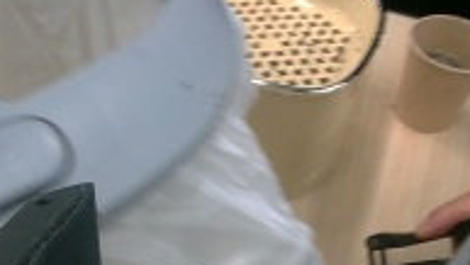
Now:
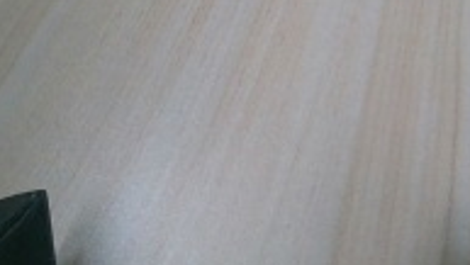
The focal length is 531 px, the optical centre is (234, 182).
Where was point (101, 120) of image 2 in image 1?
out of view
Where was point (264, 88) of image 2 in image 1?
out of view
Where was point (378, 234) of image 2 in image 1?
out of view
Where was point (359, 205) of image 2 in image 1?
out of view
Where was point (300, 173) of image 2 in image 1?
out of view
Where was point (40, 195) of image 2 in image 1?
on the gripper
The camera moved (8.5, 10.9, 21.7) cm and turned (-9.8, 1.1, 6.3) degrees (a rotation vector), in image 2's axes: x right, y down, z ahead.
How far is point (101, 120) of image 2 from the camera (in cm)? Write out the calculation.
Same point in image 1: out of view, so can't triangulate
Depth by eye ≈ 11.8 cm
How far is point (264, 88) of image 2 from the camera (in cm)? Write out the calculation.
Same point in image 1: out of view, so can't triangulate
Depth by eye ≈ 12.3 cm
